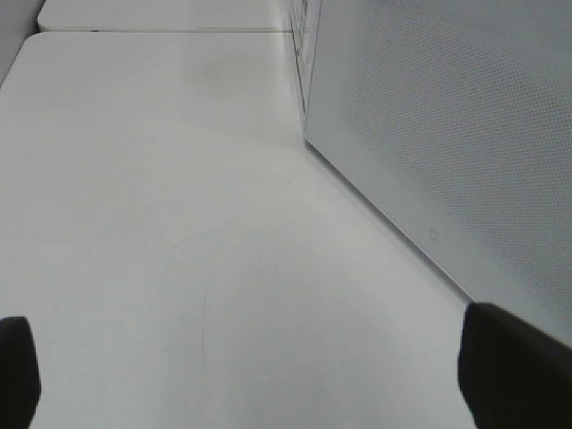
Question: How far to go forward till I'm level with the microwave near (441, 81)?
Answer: 25.7 centimeters

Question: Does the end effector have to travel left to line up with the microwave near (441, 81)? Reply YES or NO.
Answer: NO

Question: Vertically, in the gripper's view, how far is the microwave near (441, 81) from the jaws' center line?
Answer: 2.5 centimeters up

